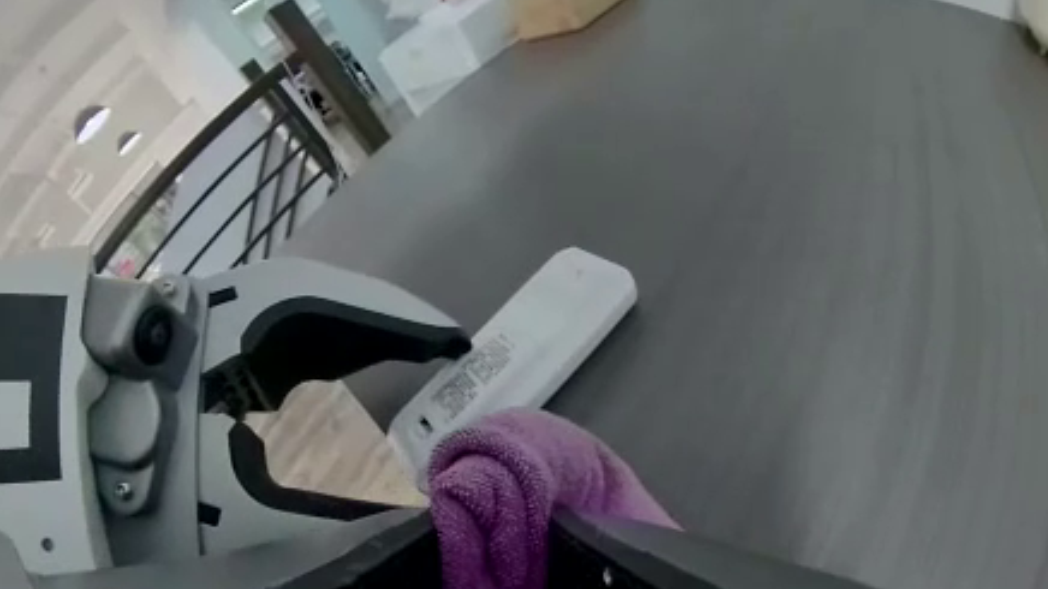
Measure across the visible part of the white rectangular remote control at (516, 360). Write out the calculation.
Physical size ≈ 12.8 cm
Edges: (409, 471), (612, 263)
Apparent size = sqrt((612 - 409)^2 + (471 - 263)^2) = 291 px
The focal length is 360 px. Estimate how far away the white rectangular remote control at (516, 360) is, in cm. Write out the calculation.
Distance = focal length * physical size / apparent size = 360 * 12.8 / 291 = 15.8 cm
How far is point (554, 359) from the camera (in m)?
0.144
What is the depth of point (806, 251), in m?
0.136
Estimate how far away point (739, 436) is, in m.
0.114
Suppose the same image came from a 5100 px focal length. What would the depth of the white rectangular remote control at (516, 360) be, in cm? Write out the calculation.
Distance = focal length * physical size / apparent size = 5100 * 12.8 / 291 = 224.3 cm
